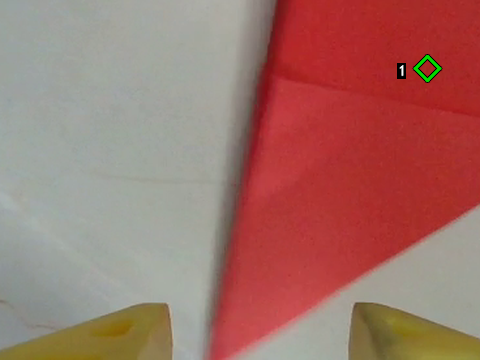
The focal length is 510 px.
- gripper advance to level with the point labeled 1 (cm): 8.8
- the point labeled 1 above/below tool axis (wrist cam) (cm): up: 2.1
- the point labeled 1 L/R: right
